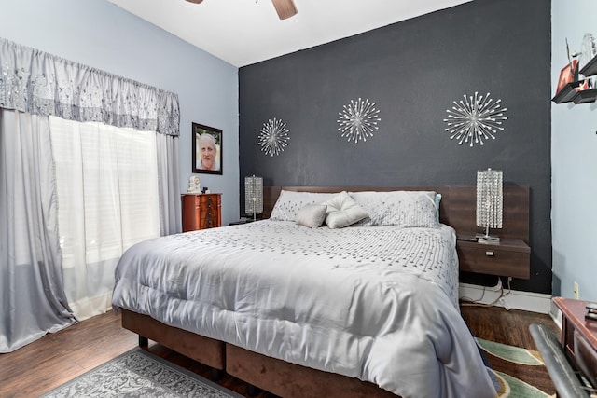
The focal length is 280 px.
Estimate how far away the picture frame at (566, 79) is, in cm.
198.8
